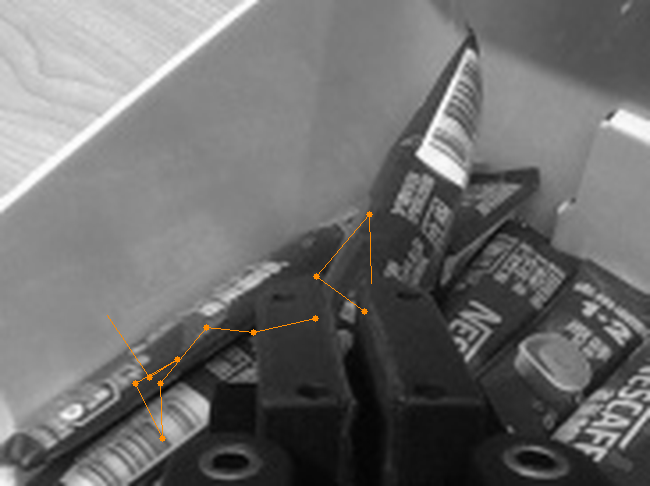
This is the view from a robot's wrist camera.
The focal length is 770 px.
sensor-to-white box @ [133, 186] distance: 15cm
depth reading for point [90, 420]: 15cm
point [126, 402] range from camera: 15cm
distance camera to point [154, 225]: 16cm
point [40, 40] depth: 34cm
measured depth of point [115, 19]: 34cm
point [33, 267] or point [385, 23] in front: point [33, 267]
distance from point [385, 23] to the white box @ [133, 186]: 7cm
